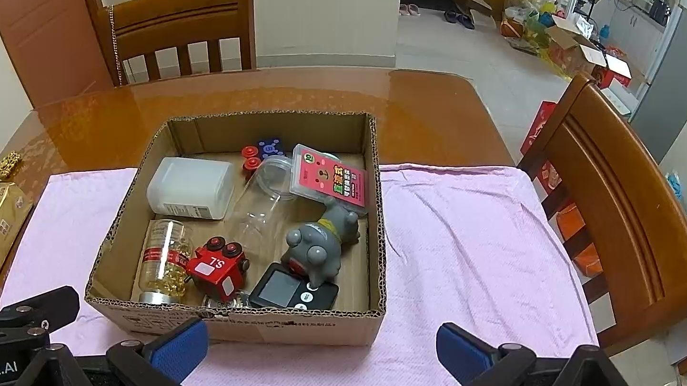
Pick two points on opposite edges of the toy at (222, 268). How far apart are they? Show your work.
Physical span ≈ 5.3 cm
Edges: (195, 251), (244, 283)
Span in the image = √((244 - 195)² + (283 - 251)²) = 59 px
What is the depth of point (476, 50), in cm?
224.8
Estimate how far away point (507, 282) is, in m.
0.34
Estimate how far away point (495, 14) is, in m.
2.65
